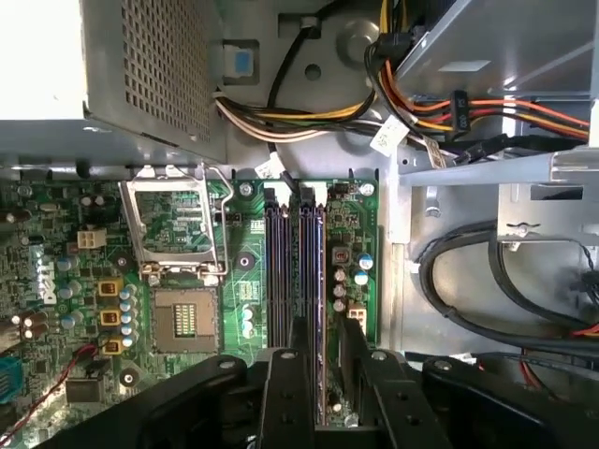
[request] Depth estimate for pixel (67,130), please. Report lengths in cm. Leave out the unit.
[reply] 9.1
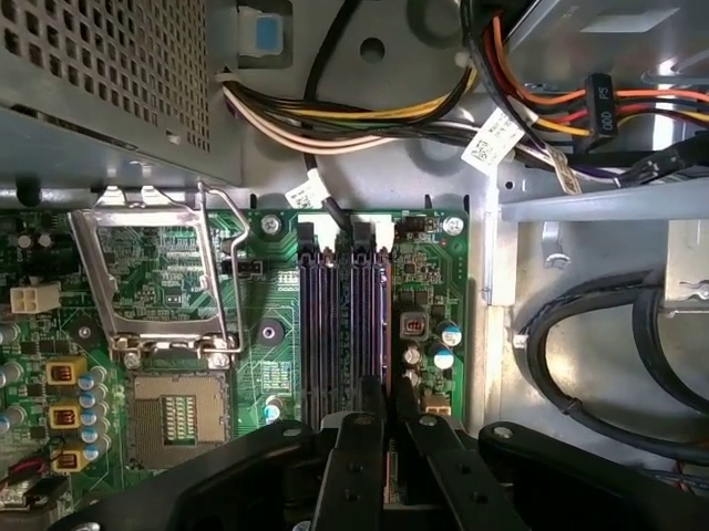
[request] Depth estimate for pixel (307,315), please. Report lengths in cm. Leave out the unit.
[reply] 16.7
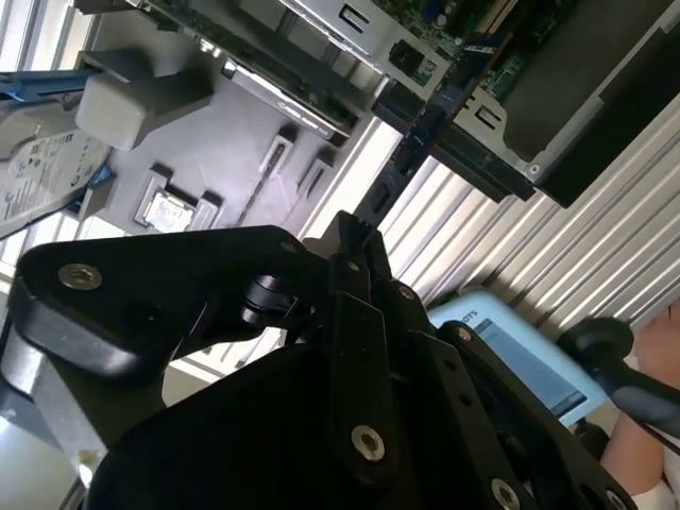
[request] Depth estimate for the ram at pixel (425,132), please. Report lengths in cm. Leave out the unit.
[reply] 14.0
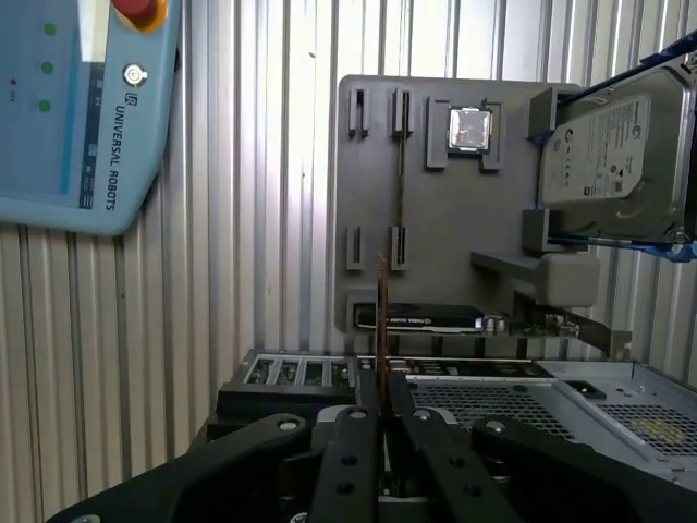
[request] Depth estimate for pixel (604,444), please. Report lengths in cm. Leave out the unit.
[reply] 24.4
